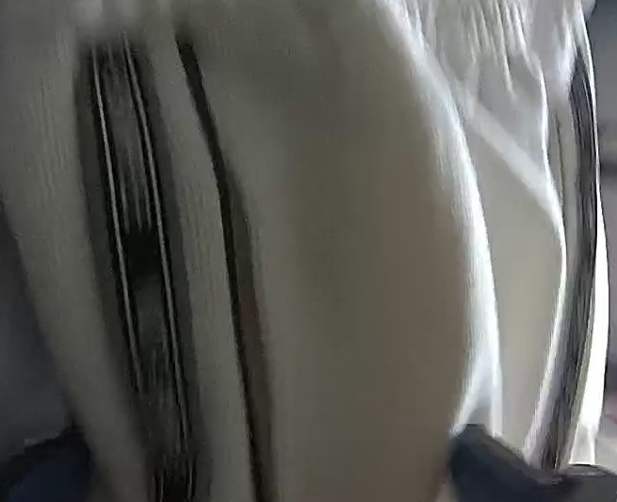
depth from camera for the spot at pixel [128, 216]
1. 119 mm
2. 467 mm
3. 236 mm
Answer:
1
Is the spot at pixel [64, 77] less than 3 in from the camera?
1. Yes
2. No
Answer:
2
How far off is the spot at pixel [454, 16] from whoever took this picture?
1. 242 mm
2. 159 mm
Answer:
1
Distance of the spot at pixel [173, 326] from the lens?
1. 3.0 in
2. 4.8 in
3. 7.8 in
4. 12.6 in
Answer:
2
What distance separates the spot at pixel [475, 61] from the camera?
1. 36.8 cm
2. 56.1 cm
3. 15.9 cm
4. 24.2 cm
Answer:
4
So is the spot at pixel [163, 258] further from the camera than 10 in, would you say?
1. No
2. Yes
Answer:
1
